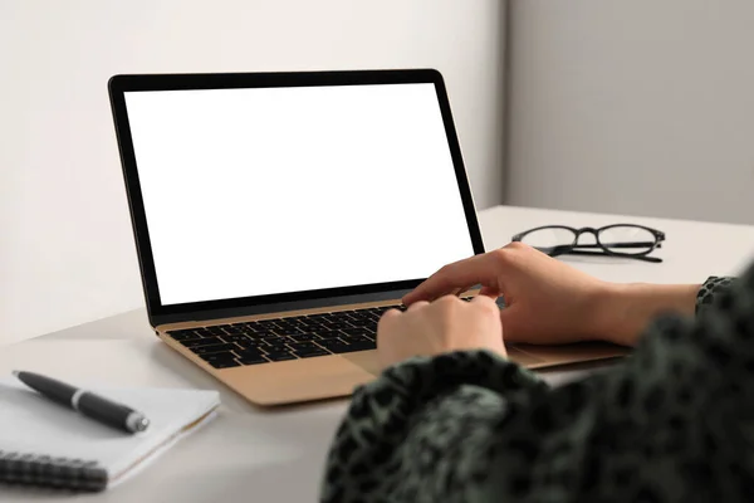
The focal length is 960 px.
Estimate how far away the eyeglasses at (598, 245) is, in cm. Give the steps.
Opposite edges: (512, 237), (661, 246)
True size parallel to the image plane ≈ 22.2 cm
Size in the image = sqrt((661 - 512)^2 + (246 - 237)^2) = 149 px
Distance = focal length * true size / size in the image = 960 * 22.2 / 149 = 143.0 cm
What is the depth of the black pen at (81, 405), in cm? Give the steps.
Opposite edges: (12, 373), (147, 427)
True size parallel to the image plane ≈ 9.4 cm
Size in the image = sqrt((147 - 12)^2 + (427 - 373)^2) = 145 px
Distance = focal length * true size / size in the image = 960 * 9.4 / 145 = 62.2 cm
